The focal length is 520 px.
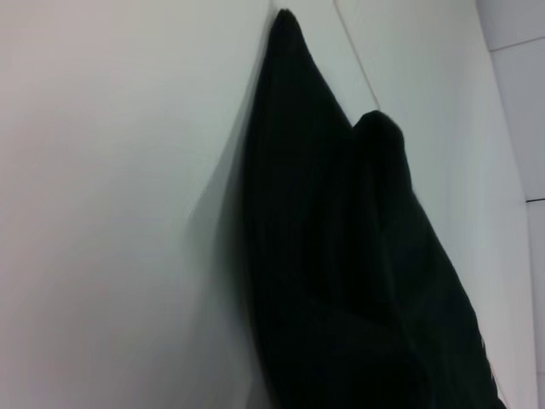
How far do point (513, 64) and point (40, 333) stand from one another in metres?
0.955

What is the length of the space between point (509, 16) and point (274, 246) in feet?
2.671

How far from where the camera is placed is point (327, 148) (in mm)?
252

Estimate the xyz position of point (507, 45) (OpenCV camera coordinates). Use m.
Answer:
(0.402, -0.272, 0.878)

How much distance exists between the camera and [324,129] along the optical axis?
0.253 m

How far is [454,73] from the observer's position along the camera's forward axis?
593 millimetres

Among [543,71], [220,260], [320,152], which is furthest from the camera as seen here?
[543,71]

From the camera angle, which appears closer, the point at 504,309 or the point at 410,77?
the point at 410,77

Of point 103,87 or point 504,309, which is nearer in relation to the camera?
point 103,87

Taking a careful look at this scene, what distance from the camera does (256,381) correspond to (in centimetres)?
18.4

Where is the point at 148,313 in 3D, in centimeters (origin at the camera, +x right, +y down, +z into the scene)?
(-3.3, 2.9, 14.4)

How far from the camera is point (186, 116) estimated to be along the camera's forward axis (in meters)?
0.170

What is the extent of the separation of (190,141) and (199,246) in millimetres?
35

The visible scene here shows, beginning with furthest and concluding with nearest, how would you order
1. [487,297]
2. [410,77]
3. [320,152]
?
[487,297]
[410,77]
[320,152]

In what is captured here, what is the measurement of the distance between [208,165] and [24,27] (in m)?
0.071

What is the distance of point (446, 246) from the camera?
0.458 meters

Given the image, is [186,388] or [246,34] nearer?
[186,388]

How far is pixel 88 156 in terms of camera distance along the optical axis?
5.26 inches

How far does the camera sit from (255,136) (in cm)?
20.1

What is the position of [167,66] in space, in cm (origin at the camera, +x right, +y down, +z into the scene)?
(-3.2, -4.5, 16.5)

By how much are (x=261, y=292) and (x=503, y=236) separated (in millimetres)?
675

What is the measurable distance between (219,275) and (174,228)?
1.01 inches

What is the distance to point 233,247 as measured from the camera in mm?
183
